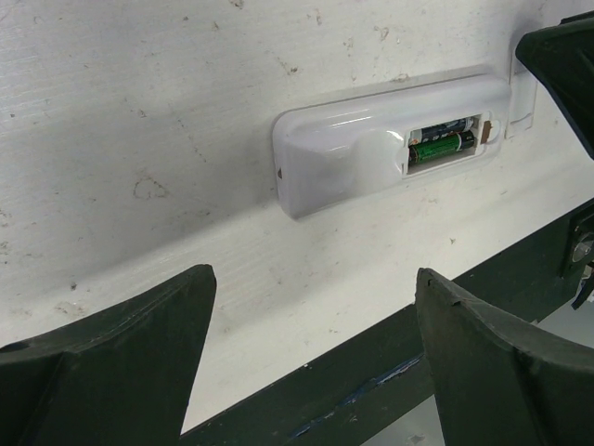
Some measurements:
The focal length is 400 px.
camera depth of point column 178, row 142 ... 16 cm
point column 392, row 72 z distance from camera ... 18 cm
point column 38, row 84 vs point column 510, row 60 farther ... point column 510, row 60
